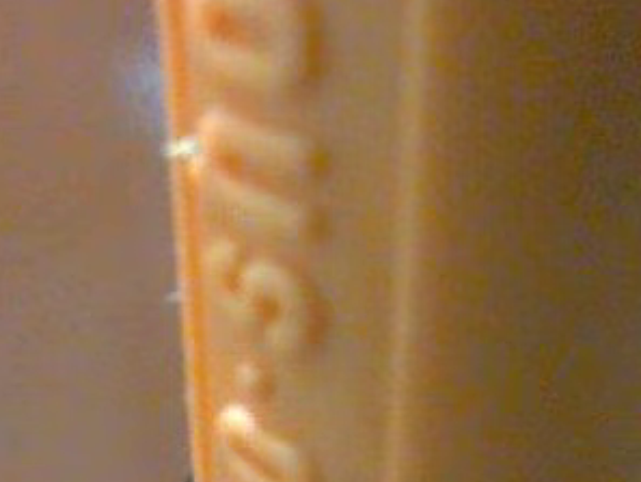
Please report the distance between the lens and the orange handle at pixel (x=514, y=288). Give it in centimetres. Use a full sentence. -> From where the picture was taken, the orange handle at pixel (x=514, y=288) is about 4.8 cm away.
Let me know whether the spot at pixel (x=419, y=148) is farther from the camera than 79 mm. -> no
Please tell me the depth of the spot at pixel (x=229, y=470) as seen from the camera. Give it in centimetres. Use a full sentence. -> The range from the camera to the spot at pixel (x=229, y=470) is 6.4 cm.
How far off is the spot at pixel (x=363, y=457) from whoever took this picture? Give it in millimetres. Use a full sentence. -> Along the camera's viewing axis, the spot at pixel (x=363, y=457) is 56 mm out.
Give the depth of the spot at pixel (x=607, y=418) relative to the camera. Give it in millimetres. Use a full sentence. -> The spot at pixel (x=607, y=418) appears at a camera distance of 50 mm.
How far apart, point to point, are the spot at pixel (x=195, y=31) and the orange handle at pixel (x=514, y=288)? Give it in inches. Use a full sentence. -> The orange handle at pixel (x=514, y=288) lies at a distance from the spot at pixel (x=195, y=31) of about 1.0 in.
